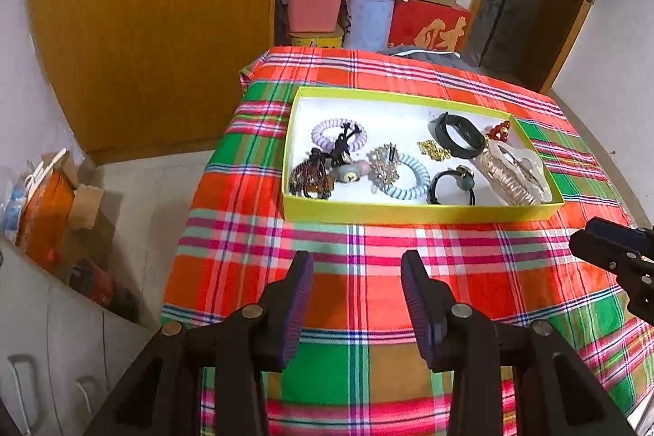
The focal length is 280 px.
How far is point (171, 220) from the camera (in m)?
0.706
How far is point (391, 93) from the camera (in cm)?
30.3
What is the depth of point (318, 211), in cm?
20.5
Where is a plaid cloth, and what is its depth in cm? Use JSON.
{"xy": [358, 390], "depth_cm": 14.4}
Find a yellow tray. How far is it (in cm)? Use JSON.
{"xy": [300, 208], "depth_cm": 20.0}
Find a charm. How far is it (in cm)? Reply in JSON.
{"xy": [429, 147], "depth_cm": 29.7}
